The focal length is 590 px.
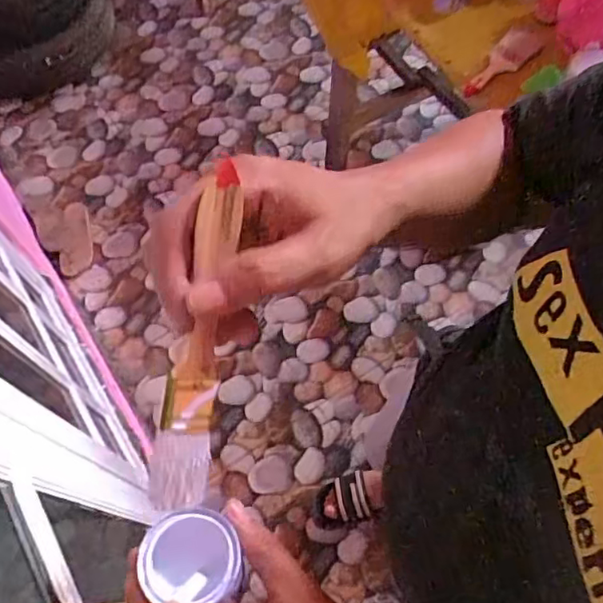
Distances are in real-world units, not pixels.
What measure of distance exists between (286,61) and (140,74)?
529mm

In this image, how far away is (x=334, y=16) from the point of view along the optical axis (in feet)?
5.894

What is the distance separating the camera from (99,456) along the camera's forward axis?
0.968 metres

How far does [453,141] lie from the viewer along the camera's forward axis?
425 millimetres

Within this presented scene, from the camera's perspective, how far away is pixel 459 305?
5.285 feet

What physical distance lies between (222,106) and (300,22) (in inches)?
20.86

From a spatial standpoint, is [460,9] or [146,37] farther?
[146,37]

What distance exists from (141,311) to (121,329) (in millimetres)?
77

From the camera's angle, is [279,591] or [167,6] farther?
[167,6]

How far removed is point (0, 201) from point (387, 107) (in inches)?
47.19

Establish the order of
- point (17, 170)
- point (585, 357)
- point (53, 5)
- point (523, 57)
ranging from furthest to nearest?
point (53, 5)
point (17, 170)
point (523, 57)
point (585, 357)

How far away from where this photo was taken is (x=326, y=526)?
4.611 ft

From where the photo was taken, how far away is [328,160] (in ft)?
6.335

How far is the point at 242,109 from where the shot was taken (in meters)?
1.999

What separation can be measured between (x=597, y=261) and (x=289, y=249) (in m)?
0.356

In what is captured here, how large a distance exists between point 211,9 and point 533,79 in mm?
1538

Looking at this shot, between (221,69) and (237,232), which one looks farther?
(221,69)

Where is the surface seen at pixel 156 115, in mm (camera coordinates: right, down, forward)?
(-493, -632, 2012)

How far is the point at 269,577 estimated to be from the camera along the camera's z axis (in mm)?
350

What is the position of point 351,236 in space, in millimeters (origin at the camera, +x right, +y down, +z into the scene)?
(24, -31, 286)

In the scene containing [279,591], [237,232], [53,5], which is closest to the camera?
[237,232]

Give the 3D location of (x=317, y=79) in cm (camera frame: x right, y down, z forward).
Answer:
(5.7, -77.3, 206.2)

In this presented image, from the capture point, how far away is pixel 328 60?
2.101m
